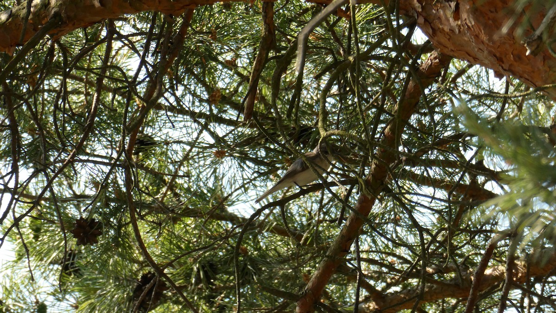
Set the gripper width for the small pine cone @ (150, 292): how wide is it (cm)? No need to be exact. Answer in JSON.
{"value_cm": 4}
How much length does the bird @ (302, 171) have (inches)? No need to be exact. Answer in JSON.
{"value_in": 5}
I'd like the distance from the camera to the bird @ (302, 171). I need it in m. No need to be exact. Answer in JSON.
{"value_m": 1.03}
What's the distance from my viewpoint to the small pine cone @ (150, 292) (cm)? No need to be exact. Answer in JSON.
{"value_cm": 110}
